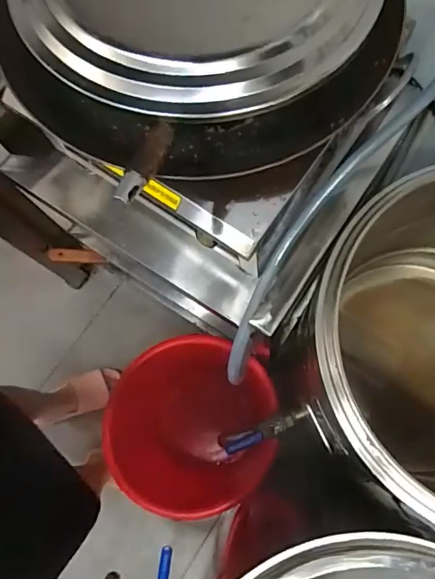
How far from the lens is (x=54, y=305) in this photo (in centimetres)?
141.4

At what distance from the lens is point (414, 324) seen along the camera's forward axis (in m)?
0.896

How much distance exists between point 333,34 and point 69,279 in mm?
1126

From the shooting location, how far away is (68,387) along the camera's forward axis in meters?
1.301

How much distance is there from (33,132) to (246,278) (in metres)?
0.563

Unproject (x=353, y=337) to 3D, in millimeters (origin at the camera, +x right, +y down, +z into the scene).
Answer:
(279, 87, 893)

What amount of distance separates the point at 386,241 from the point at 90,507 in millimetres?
673

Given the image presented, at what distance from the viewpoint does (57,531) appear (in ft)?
2.578

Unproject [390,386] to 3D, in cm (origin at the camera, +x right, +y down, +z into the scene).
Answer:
(34.2, 18.0, 86.6)

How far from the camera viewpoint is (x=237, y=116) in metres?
0.459

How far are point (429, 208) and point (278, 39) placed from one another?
32.5cm

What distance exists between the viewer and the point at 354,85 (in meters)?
0.533

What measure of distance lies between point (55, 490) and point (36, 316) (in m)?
0.682

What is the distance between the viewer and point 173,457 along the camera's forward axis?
131.8cm

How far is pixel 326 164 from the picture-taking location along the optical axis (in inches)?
24.00

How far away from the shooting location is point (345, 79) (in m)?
0.536

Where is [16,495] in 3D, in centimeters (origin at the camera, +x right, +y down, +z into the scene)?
(-30.2, 31.6, 78.9)
